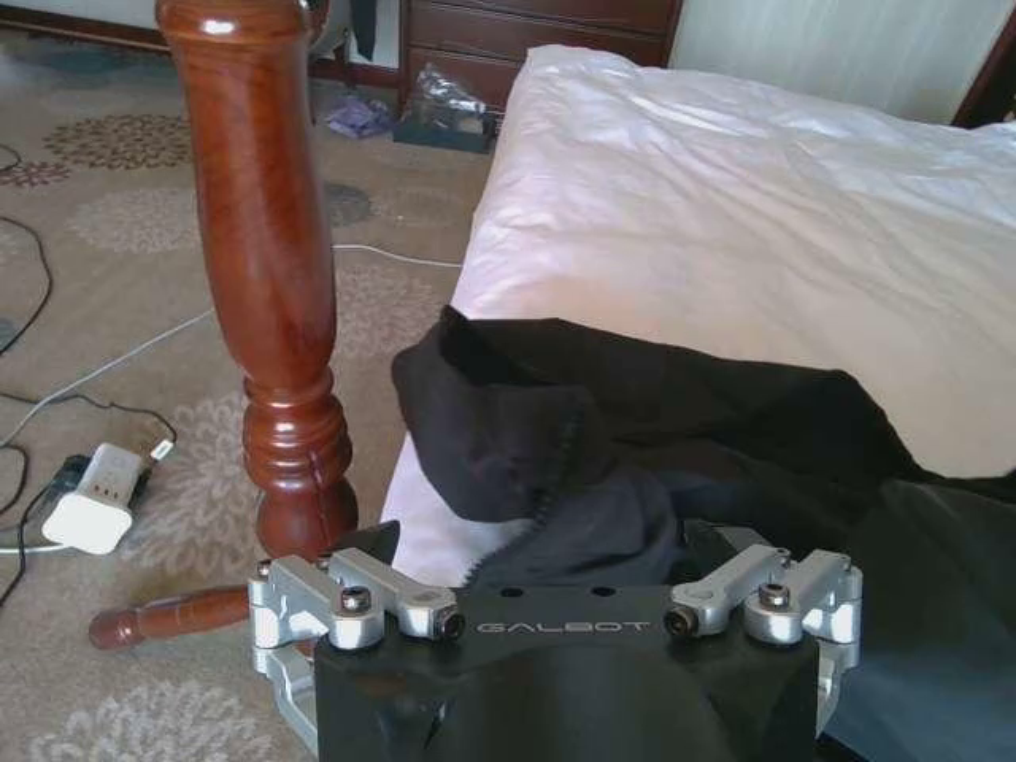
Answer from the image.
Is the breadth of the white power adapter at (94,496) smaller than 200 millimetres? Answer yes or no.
Yes
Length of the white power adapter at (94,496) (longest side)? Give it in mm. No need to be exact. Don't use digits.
One hundred eighty-three millimetres
